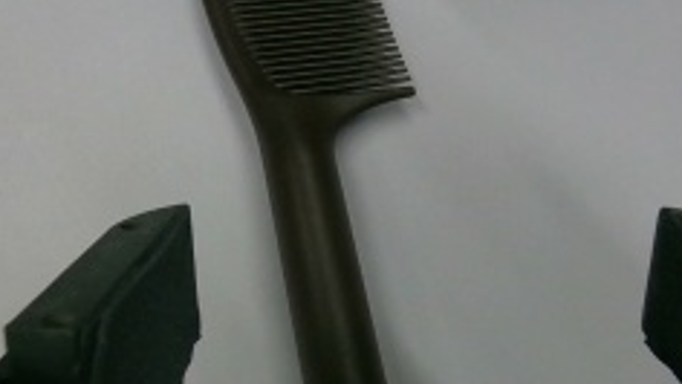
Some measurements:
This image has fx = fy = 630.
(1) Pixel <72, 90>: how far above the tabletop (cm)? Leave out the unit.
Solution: 0.0
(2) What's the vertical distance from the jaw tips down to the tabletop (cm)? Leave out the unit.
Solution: 5.3
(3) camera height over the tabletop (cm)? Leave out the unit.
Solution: 16.1
